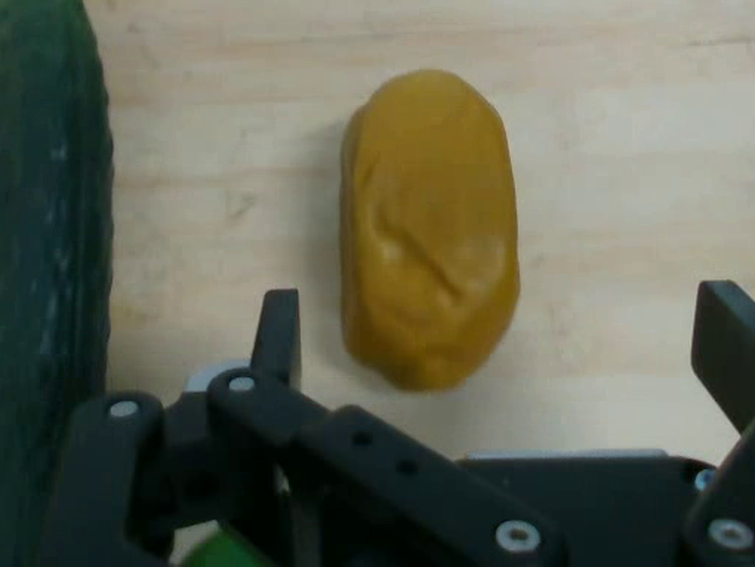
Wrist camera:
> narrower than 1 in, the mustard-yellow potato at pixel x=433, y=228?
no
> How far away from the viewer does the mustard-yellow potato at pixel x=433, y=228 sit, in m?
~0.236 m
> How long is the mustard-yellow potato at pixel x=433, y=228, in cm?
~9.0 cm
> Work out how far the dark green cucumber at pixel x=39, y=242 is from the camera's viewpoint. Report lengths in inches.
~9.9 in
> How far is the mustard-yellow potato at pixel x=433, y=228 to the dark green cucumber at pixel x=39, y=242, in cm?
~11.0 cm
